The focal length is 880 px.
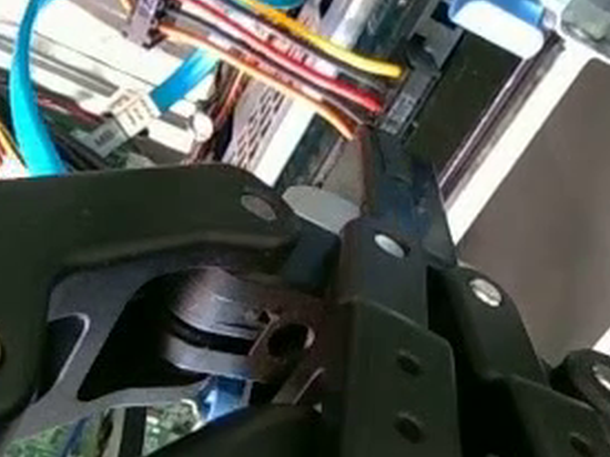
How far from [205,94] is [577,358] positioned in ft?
0.58

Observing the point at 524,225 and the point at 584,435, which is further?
the point at 524,225

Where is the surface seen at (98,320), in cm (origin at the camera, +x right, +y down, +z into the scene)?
(-2.3, 1.0, 9.7)

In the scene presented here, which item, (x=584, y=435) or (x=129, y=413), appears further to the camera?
(x=129, y=413)

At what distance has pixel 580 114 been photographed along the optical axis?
0.888ft

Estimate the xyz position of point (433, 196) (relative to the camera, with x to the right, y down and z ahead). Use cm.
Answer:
(2.2, -0.5, 14.7)

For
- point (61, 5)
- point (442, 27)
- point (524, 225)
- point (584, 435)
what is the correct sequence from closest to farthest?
1. point (584, 435)
2. point (442, 27)
3. point (524, 225)
4. point (61, 5)

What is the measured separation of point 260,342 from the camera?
0.11m

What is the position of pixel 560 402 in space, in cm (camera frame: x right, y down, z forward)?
(2.9, 2.0, 9.8)

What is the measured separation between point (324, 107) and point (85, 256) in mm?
82

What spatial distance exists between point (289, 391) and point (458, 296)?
1.24 inches

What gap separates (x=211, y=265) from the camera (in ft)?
0.35

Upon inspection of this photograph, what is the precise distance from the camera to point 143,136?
285 millimetres

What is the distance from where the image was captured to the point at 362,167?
5.75 inches

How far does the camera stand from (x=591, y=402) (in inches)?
4.46

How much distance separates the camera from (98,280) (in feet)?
0.30

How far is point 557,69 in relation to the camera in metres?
0.17

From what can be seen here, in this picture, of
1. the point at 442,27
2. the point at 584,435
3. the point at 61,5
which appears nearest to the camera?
the point at 584,435

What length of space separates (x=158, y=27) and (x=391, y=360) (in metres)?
0.10

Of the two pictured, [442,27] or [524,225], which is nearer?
[442,27]

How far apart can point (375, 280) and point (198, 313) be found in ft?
0.07

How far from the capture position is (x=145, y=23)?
162 mm

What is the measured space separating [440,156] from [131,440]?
204mm
